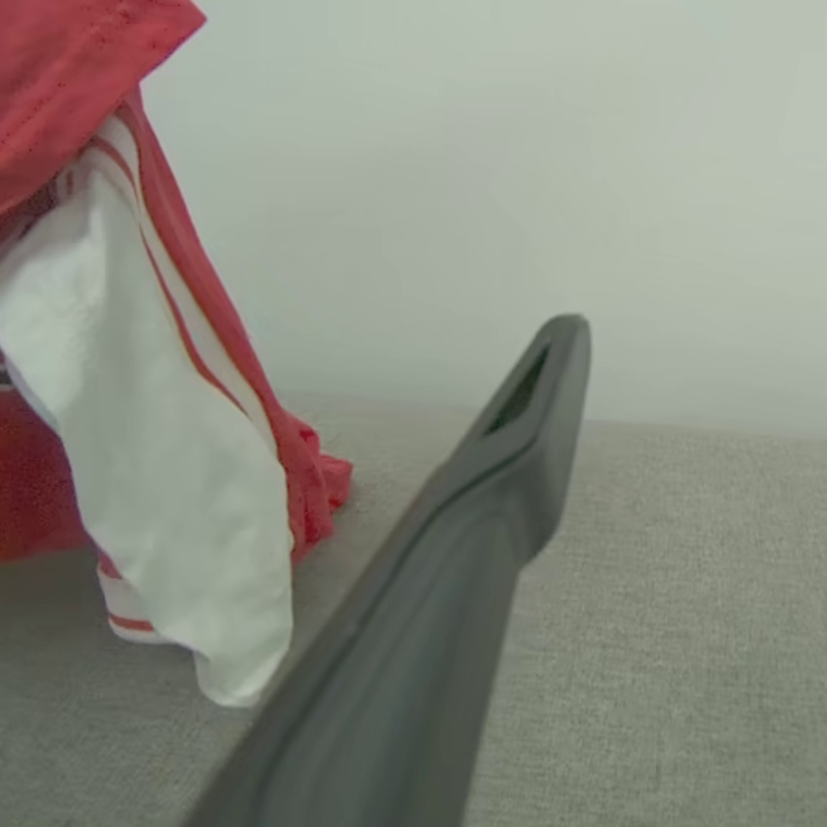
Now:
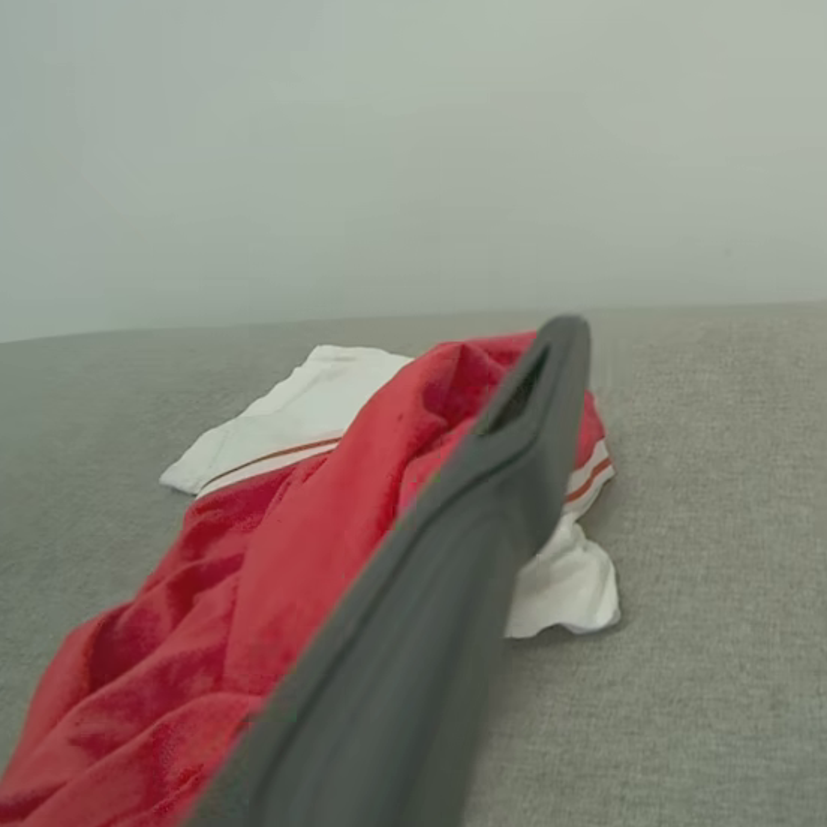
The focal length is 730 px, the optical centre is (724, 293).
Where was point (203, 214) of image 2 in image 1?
hidden
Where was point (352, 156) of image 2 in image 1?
[187, 200]
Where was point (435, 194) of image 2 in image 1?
[275, 254]
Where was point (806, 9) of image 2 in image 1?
[698, 132]
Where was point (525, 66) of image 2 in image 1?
[397, 138]
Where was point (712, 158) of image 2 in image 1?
[584, 261]
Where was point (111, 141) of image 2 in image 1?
out of view
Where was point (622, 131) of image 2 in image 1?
[493, 220]
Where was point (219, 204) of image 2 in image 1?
hidden
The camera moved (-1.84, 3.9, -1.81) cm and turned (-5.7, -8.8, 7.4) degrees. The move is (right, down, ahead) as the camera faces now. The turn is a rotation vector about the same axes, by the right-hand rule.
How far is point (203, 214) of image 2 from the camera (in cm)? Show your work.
In image 1: hidden, so can't triangulate
Depth ≈ 69.5 cm
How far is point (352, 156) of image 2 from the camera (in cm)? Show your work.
In image 1: (187, 200)
Lens distortion: too large to triangulate
Depth ≈ 65.7 cm
